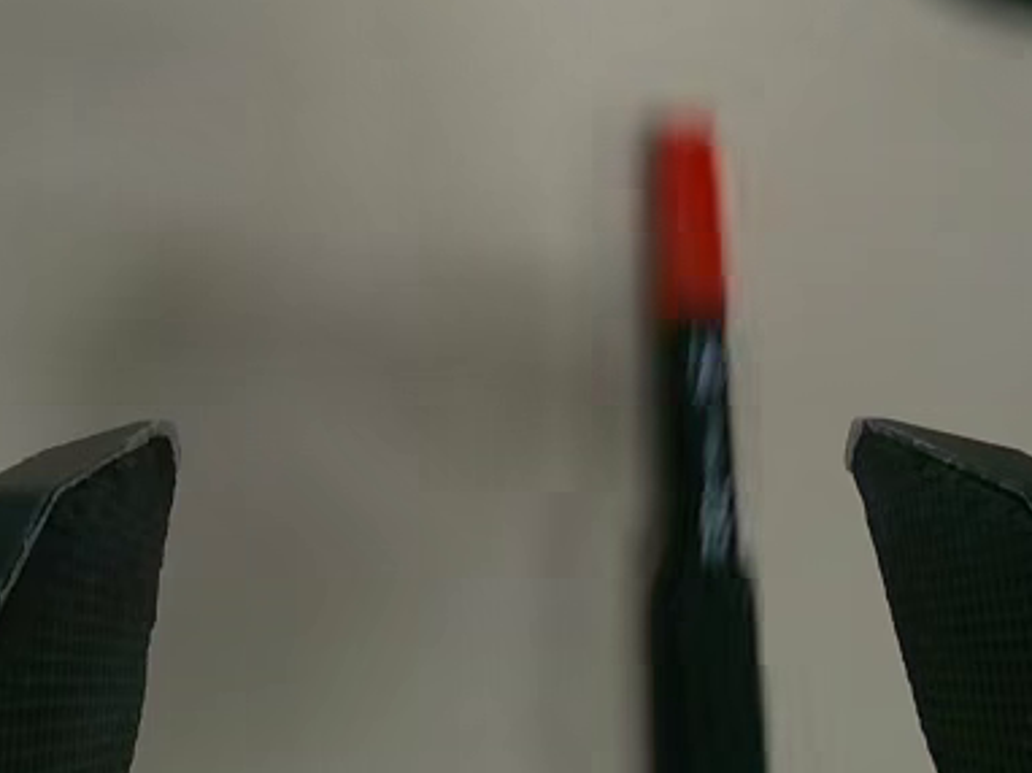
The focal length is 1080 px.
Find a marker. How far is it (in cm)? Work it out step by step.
Pixel: (692, 522)
Opposite edges: (649, 568), (746, 562)
Size in pixels = √((746 - 649)² + (568 - 562)²) = 97 px
Real size ≈ 1.3 cm
Distance = focal length × real size / size in pixels = 1080 × 1.3 / 97 = 14.5 cm
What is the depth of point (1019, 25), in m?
0.186
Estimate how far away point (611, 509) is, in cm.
15.4
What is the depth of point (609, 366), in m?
0.160
